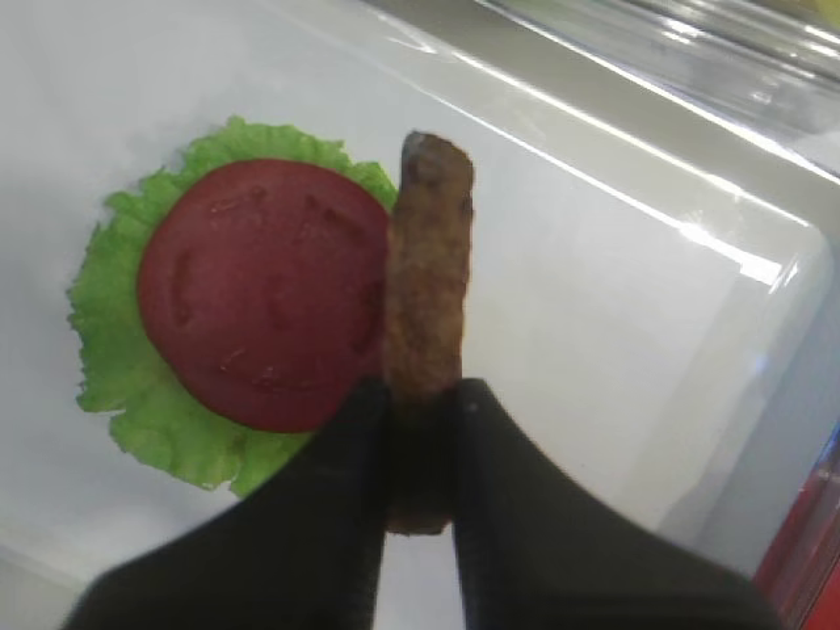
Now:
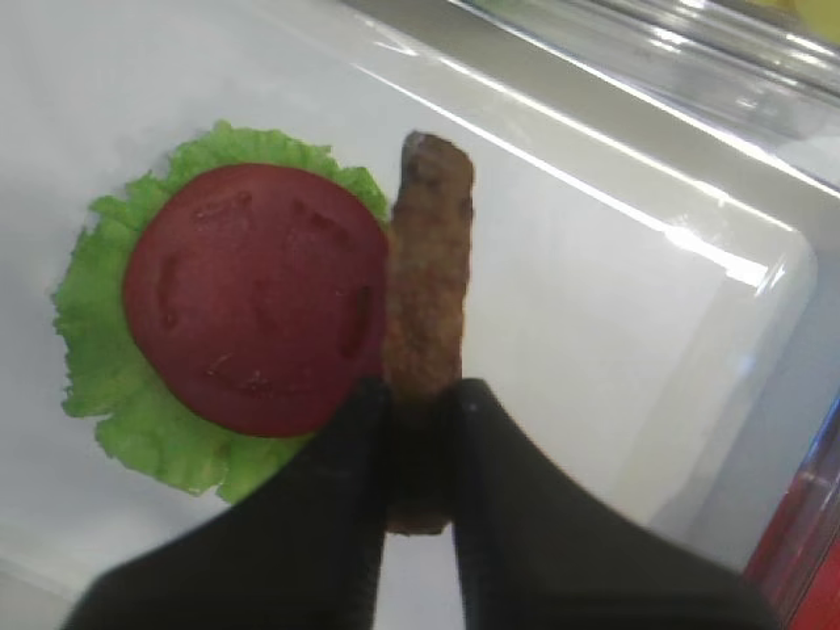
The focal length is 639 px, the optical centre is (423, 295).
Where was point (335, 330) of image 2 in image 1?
[347, 325]
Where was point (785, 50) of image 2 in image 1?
[802, 42]
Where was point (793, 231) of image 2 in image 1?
[809, 227]
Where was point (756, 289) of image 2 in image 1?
[770, 287]
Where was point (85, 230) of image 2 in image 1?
[100, 226]
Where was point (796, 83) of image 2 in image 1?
[813, 76]
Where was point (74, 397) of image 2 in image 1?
[88, 391]
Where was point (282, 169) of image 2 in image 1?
[295, 165]
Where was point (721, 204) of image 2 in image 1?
[736, 199]
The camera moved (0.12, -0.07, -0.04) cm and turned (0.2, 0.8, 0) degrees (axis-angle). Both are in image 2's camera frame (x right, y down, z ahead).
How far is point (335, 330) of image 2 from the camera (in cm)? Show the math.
In image 1: (347, 325)
Lens distortion: small
With the camera's turn undone = (347, 325) rotated by (-0.2, -0.8, 0) degrees = (338, 327)
Parallax in x = 338 - 335 = 3 px, too small to triangulate
Depth ~ 20.4 cm
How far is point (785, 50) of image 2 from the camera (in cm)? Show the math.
In image 1: (802, 42)
Lens distortion: small
With the camera's turn undone = (802, 42) rotated by (-0.2, -0.8, 0) degrees = (790, 47)
Parallax in x = 790 - 785 = 5 px, too small to triangulate
Depth ~ 17.5 cm
